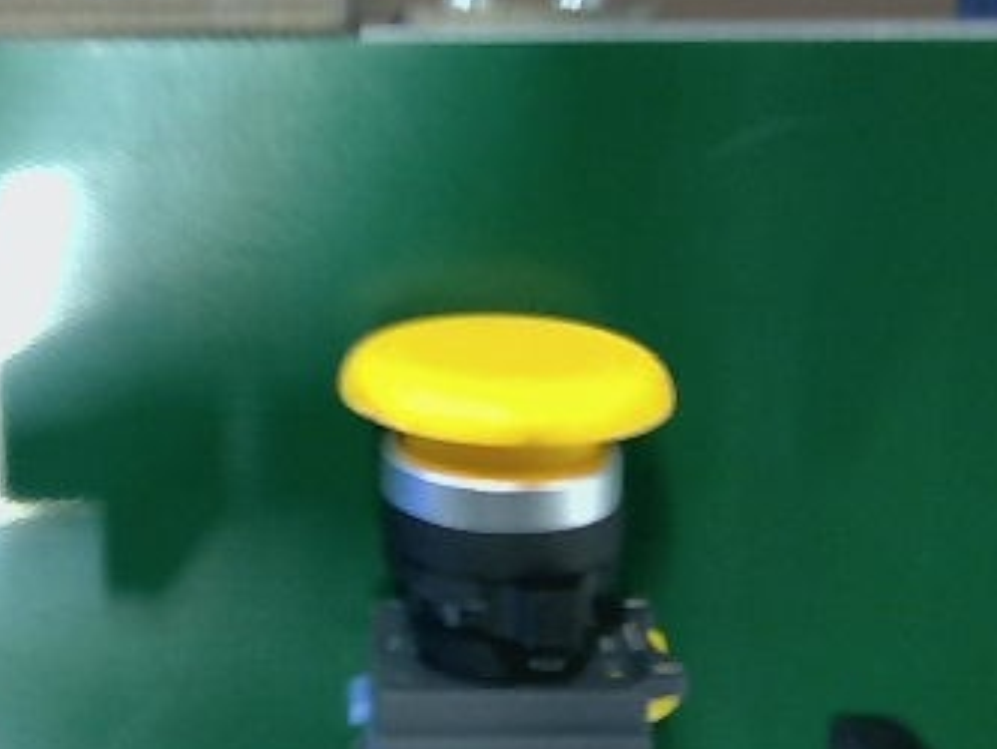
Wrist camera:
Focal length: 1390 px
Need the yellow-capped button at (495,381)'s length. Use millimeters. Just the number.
44
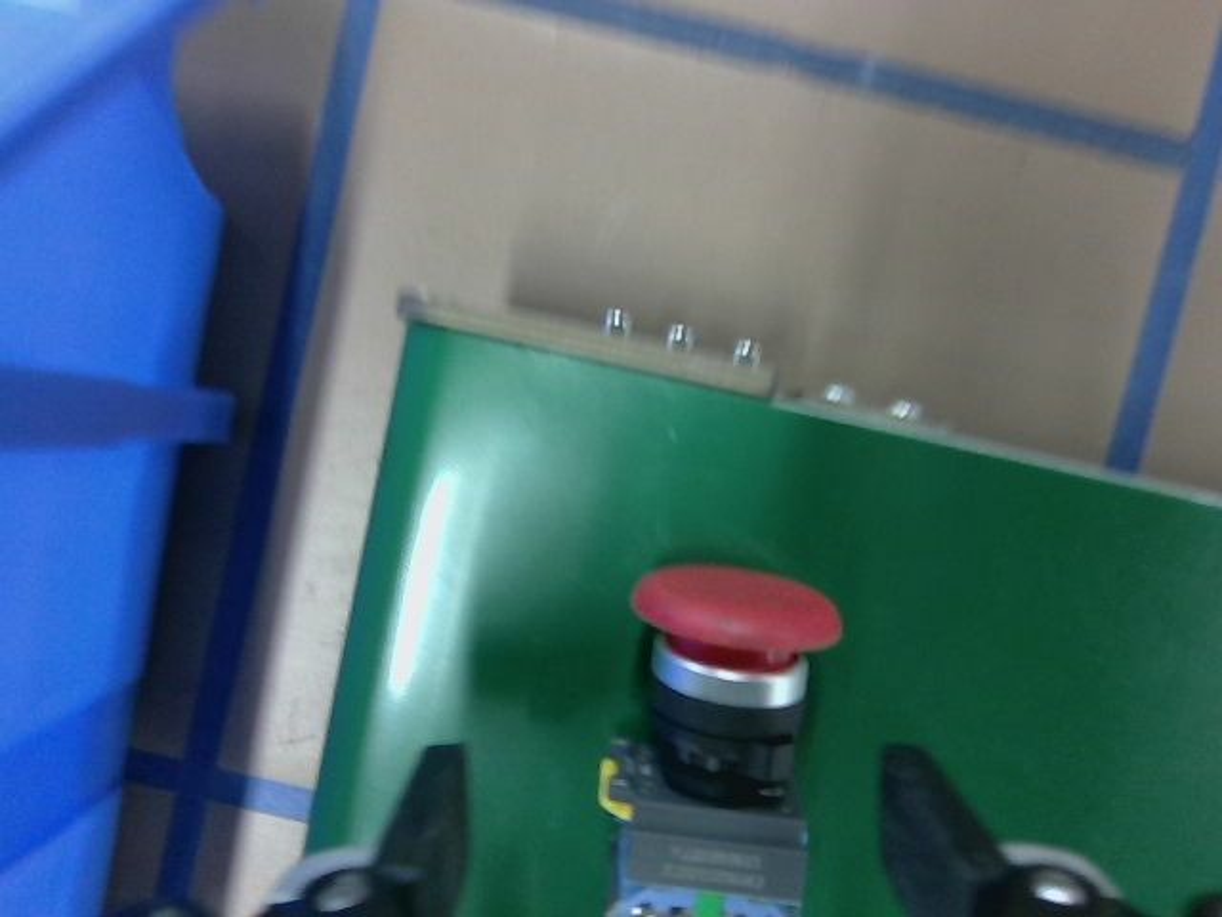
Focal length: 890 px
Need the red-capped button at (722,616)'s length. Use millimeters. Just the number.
44
